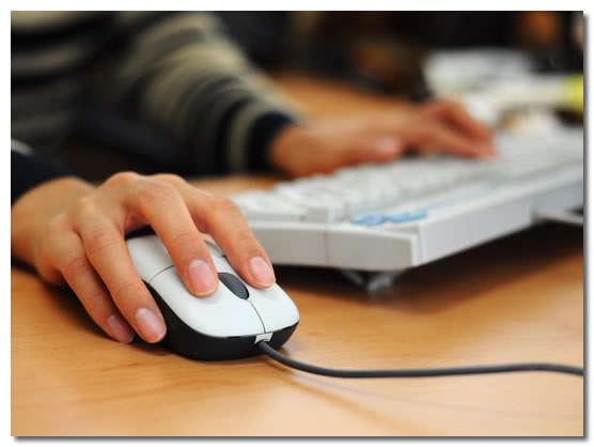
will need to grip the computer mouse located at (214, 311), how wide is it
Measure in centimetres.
4.8 cm
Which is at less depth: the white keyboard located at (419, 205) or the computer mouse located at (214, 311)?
the computer mouse
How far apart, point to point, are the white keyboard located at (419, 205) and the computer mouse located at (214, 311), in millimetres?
182 mm
